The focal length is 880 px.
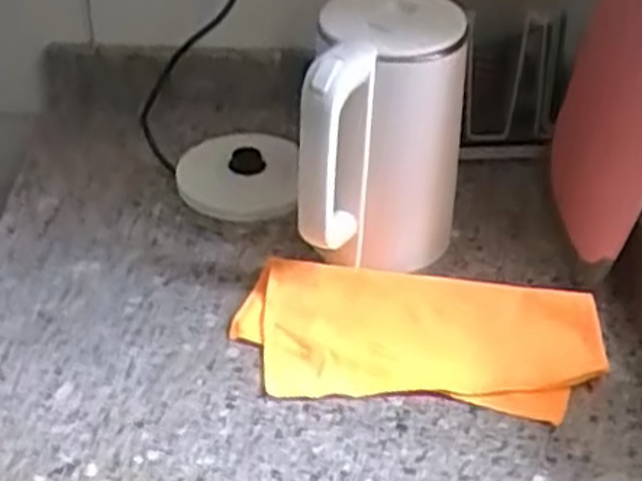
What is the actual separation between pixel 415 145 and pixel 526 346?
19.7 centimetres

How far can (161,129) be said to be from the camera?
3.100 ft

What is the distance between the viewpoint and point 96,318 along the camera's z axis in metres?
0.738

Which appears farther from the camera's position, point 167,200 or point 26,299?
point 167,200

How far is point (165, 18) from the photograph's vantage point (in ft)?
3.827

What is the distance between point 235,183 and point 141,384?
24.9cm

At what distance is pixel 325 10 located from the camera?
729 mm

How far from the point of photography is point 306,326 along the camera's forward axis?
28.31 inches

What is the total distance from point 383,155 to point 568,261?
190 millimetres

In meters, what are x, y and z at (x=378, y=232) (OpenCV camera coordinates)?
(0.056, -0.008, 0.843)

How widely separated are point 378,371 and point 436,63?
0.238m

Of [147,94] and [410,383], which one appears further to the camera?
[147,94]

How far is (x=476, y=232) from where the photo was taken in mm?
810

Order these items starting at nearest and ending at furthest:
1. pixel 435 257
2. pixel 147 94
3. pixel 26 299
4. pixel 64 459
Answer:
pixel 64 459 → pixel 26 299 → pixel 435 257 → pixel 147 94

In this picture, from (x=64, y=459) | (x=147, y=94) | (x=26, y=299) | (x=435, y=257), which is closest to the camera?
(x=64, y=459)

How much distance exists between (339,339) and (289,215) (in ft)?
0.512

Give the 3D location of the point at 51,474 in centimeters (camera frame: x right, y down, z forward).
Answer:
(-18.4, 16.0, 61.1)

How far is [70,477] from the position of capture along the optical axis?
2.000 feet

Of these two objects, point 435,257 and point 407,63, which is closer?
point 407,63

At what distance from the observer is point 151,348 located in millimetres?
705

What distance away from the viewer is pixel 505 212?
83.1 cm

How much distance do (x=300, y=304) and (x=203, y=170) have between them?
20.2cm

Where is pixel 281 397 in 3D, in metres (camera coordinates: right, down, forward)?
(-0.029, 0.119, 0.667)
